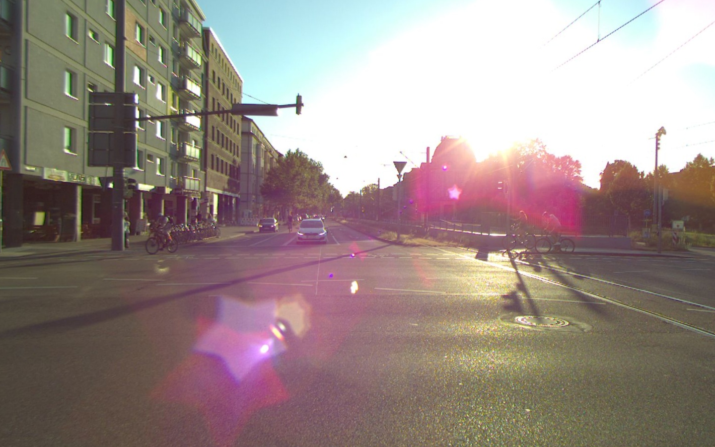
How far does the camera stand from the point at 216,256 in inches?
723

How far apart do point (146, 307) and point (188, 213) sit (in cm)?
4519

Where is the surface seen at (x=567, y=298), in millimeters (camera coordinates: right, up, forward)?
(3885, -1334, 8889)

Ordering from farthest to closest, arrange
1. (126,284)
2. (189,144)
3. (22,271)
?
(189,144), (22,271), (126,284)

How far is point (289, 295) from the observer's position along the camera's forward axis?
8.92m

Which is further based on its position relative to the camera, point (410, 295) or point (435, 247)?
point (435, 247)

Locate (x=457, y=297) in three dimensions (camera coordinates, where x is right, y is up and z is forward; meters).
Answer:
(1.82, -1.29, 8.90)

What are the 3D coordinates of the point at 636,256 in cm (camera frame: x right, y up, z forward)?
(1134, -127, 1942)

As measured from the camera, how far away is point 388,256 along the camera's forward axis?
1787 centimetres

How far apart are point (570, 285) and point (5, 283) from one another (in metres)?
11.9

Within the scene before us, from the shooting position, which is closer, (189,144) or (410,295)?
(410,295)

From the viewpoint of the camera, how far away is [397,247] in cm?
2391

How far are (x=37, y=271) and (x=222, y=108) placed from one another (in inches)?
450

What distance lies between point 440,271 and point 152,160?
101 feet

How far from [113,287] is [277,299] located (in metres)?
3.65

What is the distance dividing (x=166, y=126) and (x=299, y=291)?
3538 centimetres

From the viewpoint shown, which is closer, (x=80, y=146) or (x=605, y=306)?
(x=605, y=306)

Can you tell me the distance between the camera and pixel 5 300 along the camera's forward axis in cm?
840

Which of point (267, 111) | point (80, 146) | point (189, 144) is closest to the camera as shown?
point (267, 111)

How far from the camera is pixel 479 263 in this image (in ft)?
51.7

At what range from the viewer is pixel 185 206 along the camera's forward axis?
46.8 m

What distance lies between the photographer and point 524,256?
61.6 ft

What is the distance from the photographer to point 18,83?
22.0 metres
